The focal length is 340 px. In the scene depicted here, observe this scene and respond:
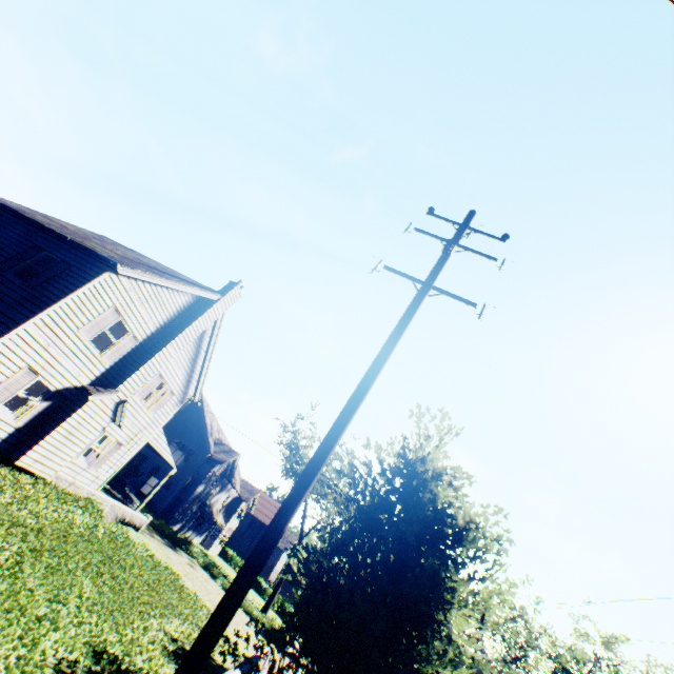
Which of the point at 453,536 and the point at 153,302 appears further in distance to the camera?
the point at 153,302

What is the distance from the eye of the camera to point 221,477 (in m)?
35.8

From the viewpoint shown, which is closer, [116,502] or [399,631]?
[399,631]

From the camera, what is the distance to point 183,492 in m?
31.8

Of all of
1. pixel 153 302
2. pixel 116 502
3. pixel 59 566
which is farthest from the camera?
pixel 116 502

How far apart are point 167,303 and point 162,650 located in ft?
43.7

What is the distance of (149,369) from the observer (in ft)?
53.3

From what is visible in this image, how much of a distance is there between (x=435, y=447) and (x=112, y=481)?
30.5m

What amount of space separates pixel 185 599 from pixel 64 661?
1254 cm

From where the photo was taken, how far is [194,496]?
106 ft

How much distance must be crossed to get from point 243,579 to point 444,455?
4.45 m

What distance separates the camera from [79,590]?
10.3 m

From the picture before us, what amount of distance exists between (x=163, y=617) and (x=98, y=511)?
608 centimetres

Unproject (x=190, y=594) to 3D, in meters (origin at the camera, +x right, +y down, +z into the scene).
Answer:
(-8.40, 14.72, 19.27)

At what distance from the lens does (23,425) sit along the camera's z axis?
1267 centimetres

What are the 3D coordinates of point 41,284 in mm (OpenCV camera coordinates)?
(-10950, -1932, 12492)

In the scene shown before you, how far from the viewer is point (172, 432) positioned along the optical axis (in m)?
34.8

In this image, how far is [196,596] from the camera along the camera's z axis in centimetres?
1966

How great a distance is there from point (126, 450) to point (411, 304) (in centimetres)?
1859

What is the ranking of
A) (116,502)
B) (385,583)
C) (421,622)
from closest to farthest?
(421,622), (385,583), (116,502)

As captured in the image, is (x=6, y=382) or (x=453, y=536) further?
(x=6, y=382)

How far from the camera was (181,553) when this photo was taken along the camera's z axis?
26859 millimetres

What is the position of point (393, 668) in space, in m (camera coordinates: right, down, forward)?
(0.79, 4.65, 4.73)
